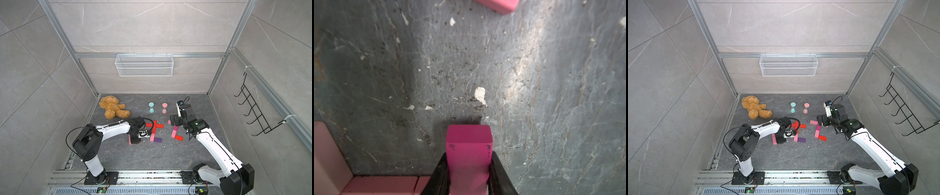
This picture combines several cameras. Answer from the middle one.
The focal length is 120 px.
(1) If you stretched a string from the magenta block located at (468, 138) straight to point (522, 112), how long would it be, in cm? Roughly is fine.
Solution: ~5 cm
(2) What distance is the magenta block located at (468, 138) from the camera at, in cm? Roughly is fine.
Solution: ~7 cm
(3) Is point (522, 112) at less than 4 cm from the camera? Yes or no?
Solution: no
